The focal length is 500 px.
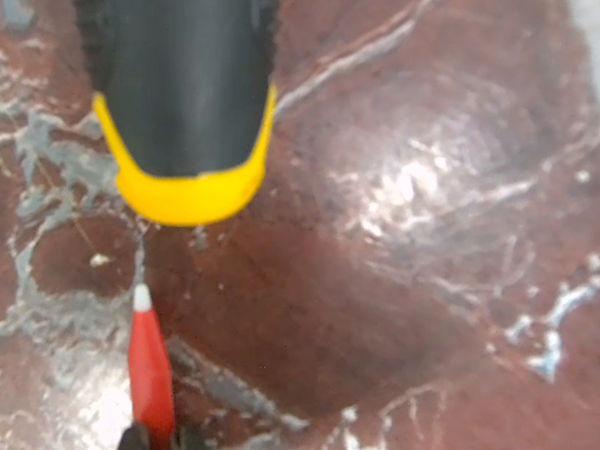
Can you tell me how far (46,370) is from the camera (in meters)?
0.092

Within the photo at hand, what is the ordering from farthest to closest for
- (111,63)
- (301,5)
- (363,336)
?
(363,336), (301,5), (111,63)

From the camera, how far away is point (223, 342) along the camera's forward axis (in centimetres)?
9.4

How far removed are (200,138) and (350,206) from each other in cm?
3.8

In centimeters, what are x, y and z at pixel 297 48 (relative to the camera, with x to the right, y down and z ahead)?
(-0.1, -2.6, 7.8)

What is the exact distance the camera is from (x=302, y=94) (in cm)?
8.1

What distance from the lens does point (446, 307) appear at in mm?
97

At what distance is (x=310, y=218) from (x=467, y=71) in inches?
1.23

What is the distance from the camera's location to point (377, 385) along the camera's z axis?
0.101 metres

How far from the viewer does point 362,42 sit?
79 millimetres

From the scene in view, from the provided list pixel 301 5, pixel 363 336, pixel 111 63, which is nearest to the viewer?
pixel 111 63

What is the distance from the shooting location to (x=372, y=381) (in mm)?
101

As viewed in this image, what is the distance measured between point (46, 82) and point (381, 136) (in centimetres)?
5.5

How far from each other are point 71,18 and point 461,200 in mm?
68

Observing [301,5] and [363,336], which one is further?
[363,336]

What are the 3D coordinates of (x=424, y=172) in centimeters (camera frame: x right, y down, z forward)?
(1.9, -0.8, 8.8)

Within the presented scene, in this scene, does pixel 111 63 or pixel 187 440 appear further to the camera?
pixel 187 440

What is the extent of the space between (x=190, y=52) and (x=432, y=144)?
1.85 inches

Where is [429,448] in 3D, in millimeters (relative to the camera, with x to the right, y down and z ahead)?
(22, 38, 107)

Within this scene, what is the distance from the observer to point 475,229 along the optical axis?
0.093m

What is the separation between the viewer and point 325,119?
0.083 meters

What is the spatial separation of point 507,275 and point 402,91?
34 millimetres

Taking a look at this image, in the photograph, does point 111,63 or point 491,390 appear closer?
point 111,63
